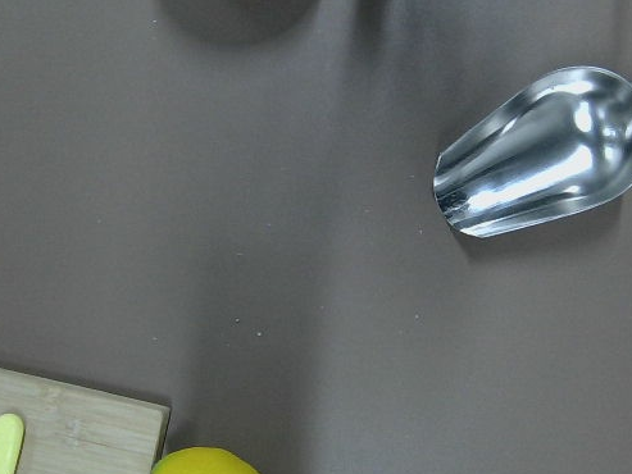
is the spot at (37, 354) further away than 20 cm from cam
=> yes
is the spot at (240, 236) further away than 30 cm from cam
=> yes
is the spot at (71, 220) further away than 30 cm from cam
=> yes
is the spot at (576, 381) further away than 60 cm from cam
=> no
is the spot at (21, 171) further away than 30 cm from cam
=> yes
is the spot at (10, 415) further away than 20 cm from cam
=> yes
